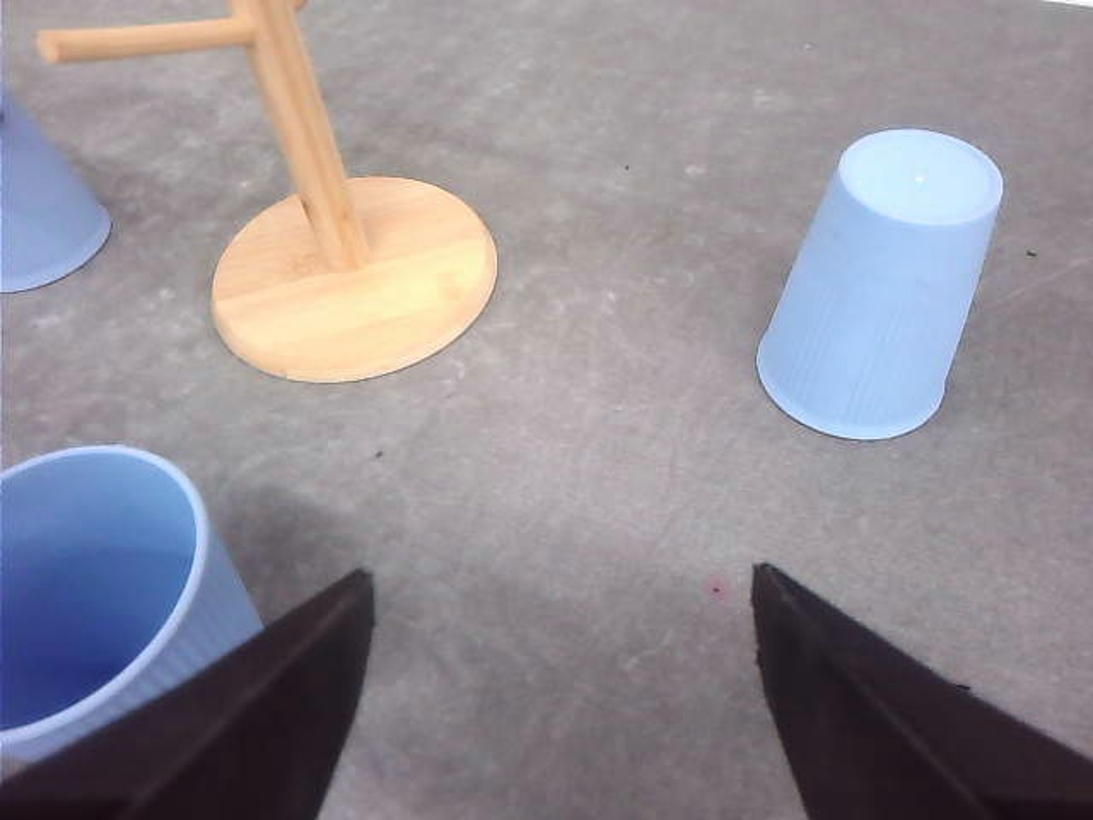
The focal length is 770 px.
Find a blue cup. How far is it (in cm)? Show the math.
Position in the image: (859, 342)
Edge pixels: (832, 434), (923, 132)
Size in the image = √((923 - 832)² + (434 - 132)²) = 315 px
Physical size ≈ 12.7 cm
Distance from the camera = focal length · physical size / size in the image = 770 · 12.7 / 315 = 31.0 cm
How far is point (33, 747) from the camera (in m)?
0.175
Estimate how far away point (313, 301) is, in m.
0.396
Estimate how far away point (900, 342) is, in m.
0.304
